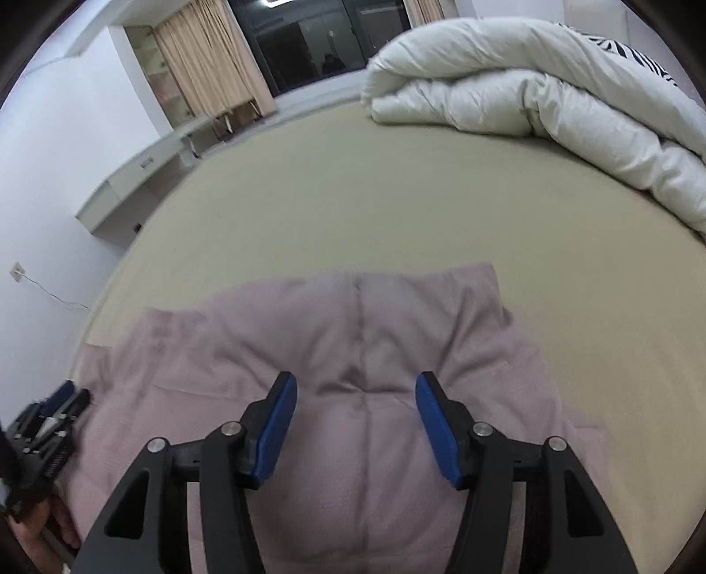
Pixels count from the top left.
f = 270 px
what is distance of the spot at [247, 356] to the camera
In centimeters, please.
16.3
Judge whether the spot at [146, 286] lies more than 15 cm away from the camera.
yep
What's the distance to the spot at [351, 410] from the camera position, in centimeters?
13.1
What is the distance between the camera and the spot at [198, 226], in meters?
0.460
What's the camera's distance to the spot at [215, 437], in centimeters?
6.7
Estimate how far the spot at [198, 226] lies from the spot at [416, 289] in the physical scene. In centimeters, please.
48.6
